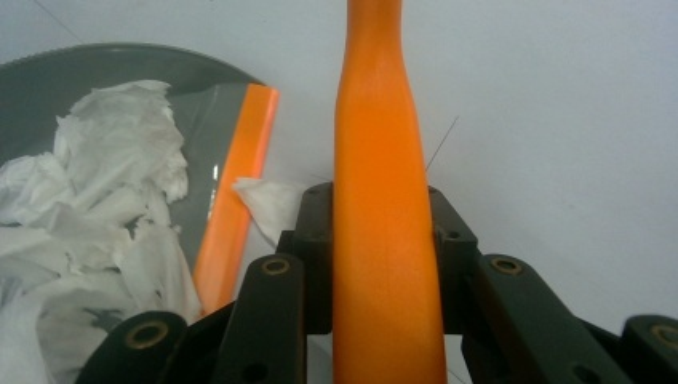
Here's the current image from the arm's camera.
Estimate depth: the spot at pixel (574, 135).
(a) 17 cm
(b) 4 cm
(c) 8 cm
a
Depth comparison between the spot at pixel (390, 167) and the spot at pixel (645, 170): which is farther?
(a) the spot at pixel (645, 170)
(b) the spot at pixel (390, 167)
a
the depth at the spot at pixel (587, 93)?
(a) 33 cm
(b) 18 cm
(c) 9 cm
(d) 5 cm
b
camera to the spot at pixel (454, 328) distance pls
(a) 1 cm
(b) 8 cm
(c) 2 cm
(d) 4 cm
b
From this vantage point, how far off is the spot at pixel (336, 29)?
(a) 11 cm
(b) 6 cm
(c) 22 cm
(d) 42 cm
c
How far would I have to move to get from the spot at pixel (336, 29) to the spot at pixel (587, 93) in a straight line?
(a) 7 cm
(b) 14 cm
b
